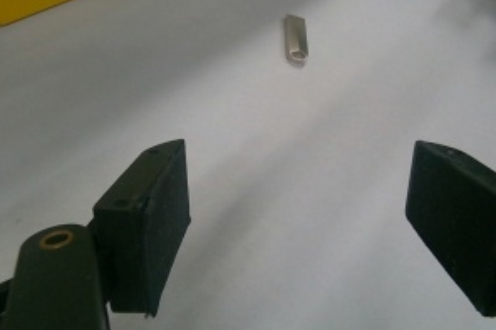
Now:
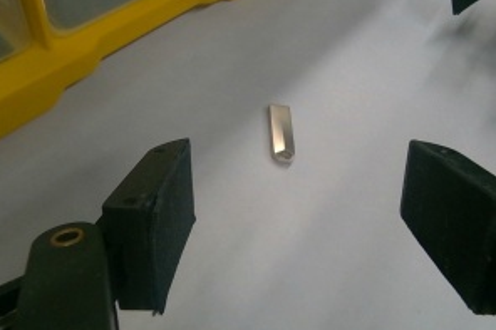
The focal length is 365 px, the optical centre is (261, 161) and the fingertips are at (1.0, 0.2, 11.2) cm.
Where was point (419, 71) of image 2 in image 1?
[426, 8]
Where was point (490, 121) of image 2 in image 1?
[490, 57]
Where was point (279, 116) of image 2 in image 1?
[295, 25]
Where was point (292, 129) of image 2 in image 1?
[306, 37]
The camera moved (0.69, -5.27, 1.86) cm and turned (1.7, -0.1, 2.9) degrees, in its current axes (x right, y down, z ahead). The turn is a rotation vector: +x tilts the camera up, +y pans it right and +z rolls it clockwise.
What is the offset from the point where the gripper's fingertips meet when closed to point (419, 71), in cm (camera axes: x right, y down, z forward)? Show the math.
Same point in image 1: (426, 8)
Lens distortion: small
With the camera's turn undone = (426, 8) rotated by (-1.7, 0.1, -2.9) degrees = (417, 12)
Disparity in y = 12 - 71 = -59 px
Pixels from centre = 12 - 161 = -149 px
Depth = (focal length · move down - pixels from centre · move ahead) / disparity = (365 · (-5.27) - (-149) · 1.86) / (-59) = (-1923.55 - (-277.14)) / (-59) = -1646.41 / (-59) = 27.9 cm
Right of the camera = (x - centre x) · depth / focal length = (419 - 261) · 27.9 / 365 = 12.1 cm
Down from the camera = (y - centre y) · depth / focal length = (71 - 161) · 27.9 / 365 = -6.9 cm
From the fingertips = (right, down, depth) - fingertips = (12.1, -6.9, 27.9) - (1.0, 0.2, 11.2) = (11.1, -7.1, 16.7) cm
Would closing now pinch that exact spot? no
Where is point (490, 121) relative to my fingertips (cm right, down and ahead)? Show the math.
Same point in image 1: (490, 57)
Lens distortion: small
With the camera's turn undone = (490, 57) rotated by (-1.7, 0.1, -2.9) degrees = (484, 57)
Disparity in y = 57 - 121 = -64 px
Pixels from centre = 57 - 161 = -104 px
Depth = (focal length · move down - pixels from centre · move ahead) / disparity = (365 · (-5.27) - (-104) · 1.86) / (-64) = (-1923.55 - (-193.44)) / (-64) = -1730.11 / (-64) = 27.0 cm
Right of the camera ≈ 17.1 cm
Down from the camera ≈ -3.0 cm
From the fingertips = (right, down, depth) - fingertips = (17.1, -3.0, 27.0) - (1.0, 0.2, 11.2) = (16.1, -3.2, 15.8) cm
Would closing now pinch that exact spot? no
